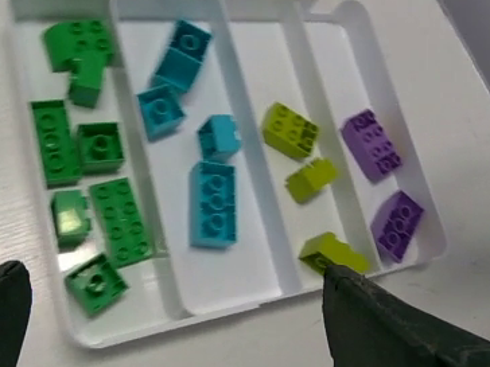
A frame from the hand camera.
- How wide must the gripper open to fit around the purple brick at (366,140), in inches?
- 1.4 in
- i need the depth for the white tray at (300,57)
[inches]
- 19.6 in
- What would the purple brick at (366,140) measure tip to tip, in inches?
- 2.4 in
